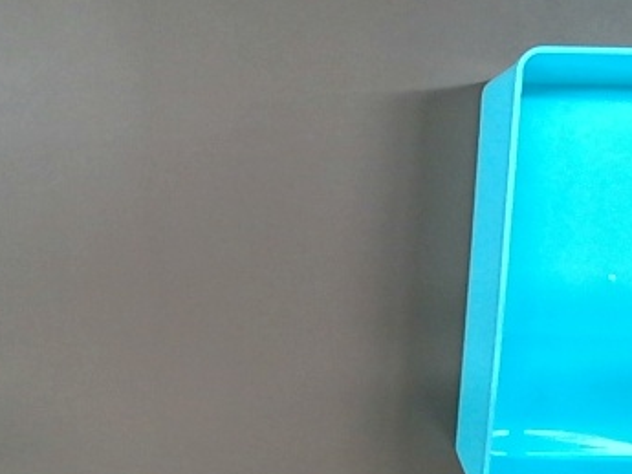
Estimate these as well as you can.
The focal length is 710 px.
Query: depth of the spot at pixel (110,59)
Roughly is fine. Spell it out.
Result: fifty-three centimetres
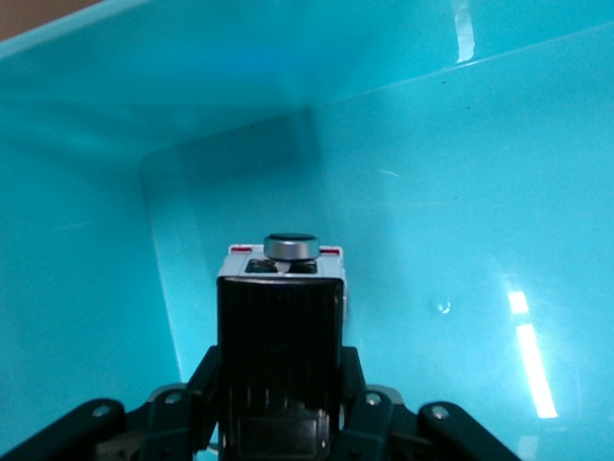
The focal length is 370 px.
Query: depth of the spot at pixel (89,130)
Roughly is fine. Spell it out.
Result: seventeen centimetres
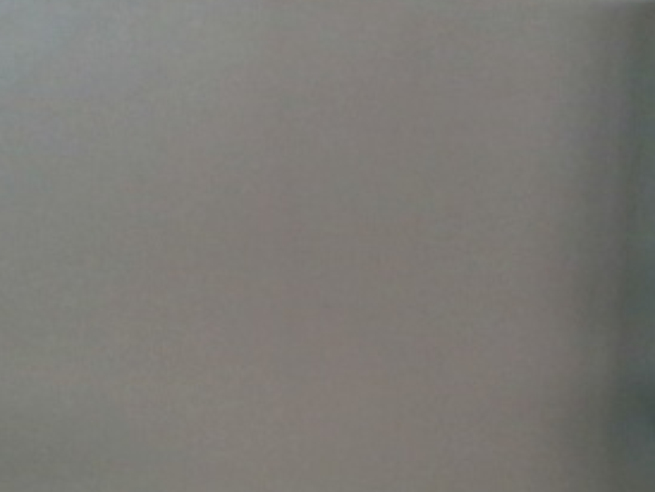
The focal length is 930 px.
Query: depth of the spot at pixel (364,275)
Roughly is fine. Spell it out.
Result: fifty-seven centimetres
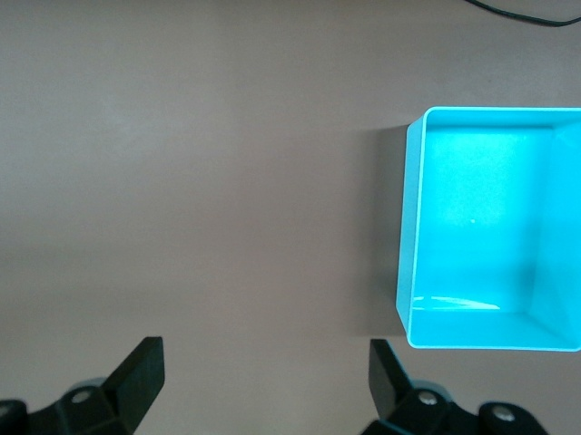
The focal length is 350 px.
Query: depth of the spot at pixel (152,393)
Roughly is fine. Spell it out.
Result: fourteen centimetres
